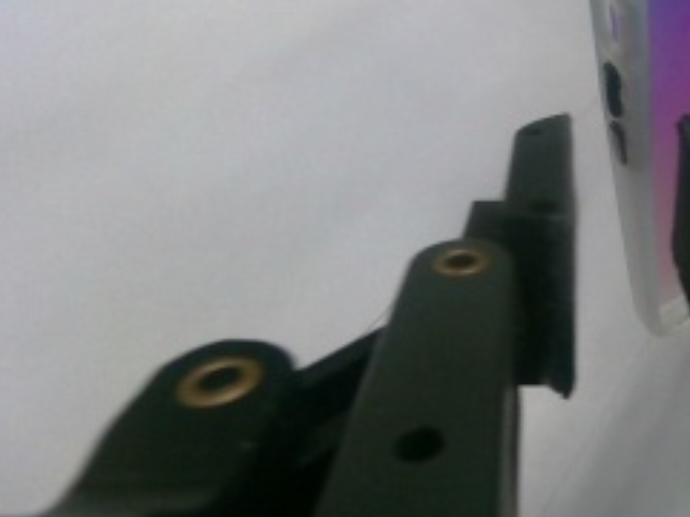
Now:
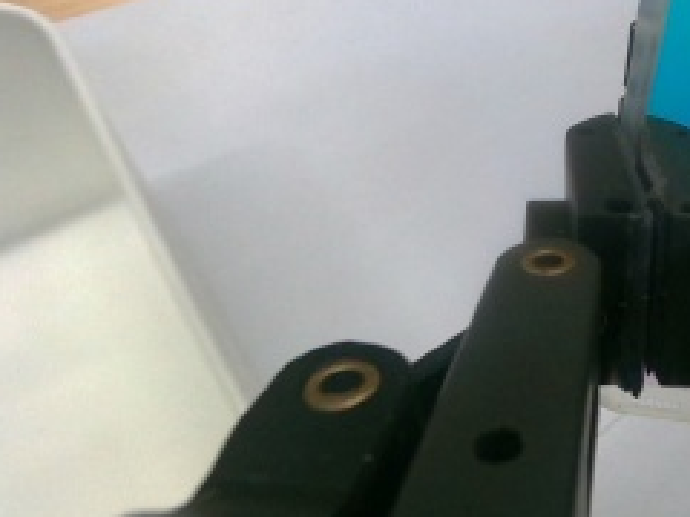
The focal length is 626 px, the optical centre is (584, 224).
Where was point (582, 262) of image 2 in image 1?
on the gripper
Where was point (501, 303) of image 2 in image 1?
on the gripper
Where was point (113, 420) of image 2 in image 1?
out of view
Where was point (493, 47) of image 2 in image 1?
out of view
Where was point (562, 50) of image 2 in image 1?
out of view
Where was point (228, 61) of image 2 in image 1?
out of view
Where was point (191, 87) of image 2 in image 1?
out of view
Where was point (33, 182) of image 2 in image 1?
out of view
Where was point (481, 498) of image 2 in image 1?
on the gripper
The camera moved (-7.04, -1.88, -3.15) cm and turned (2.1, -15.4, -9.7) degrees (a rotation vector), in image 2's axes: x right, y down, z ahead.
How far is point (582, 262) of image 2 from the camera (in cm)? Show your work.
Same point in image 1: it moves with the camera, so can't triangulate
Depth ≈ 8.0 cm
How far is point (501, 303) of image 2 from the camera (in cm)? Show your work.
Same point in image 1: it moves with the camera, so can't triangulate
Depth ≈ 7.2 cm
